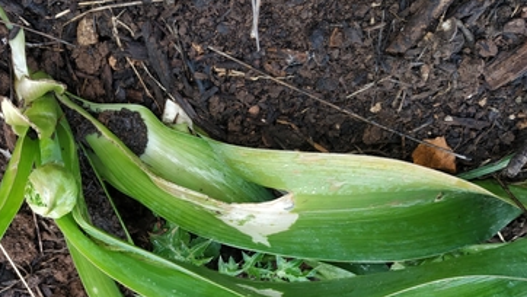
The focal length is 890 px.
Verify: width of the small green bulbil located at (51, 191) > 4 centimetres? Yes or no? No
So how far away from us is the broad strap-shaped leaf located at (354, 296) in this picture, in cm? 44 centimetres
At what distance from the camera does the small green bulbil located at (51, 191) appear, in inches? 18 inches
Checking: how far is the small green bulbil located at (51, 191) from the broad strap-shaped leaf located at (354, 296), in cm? 16 centimetres
